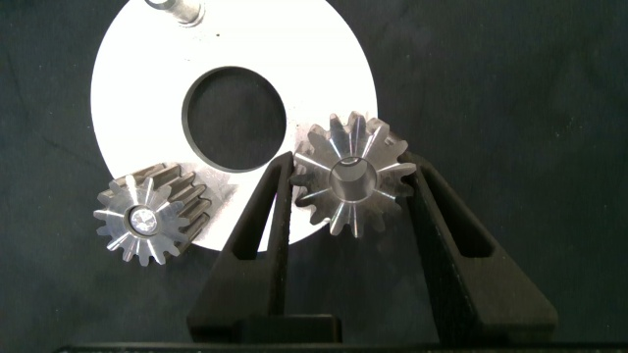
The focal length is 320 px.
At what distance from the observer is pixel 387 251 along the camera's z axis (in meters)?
0.174

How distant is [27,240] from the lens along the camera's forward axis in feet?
0.580

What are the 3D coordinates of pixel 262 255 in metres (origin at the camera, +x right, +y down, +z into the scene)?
(-0.030, 0.042, 0.172)

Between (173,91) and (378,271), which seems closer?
(173,91)

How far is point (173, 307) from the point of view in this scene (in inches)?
7.31

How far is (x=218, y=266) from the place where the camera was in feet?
0.241

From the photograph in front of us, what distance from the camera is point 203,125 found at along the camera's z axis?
0.523 ft

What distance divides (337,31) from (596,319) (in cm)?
21.4

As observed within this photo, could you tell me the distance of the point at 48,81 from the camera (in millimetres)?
156

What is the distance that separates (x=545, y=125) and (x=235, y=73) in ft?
0.507

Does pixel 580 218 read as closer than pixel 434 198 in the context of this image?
No

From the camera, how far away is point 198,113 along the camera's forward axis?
0.519ft

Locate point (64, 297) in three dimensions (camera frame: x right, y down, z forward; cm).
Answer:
(-14.9, 7.1, 18.5)

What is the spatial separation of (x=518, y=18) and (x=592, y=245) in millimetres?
127

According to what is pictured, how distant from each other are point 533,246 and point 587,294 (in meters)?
0.046

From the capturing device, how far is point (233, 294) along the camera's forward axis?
68mm

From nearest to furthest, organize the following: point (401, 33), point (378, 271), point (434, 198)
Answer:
1. point (434, 198)
2. point (401, 33)
3. point (378, 271)

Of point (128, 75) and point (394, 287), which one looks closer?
point (128, 75)

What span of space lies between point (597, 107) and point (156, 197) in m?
0.210

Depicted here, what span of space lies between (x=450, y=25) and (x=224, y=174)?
0.129 meters

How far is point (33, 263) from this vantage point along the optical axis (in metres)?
0.180

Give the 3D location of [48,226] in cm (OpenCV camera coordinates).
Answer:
(-14.9, 2.7, 17.5)

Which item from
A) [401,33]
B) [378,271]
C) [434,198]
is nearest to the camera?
[434,198]
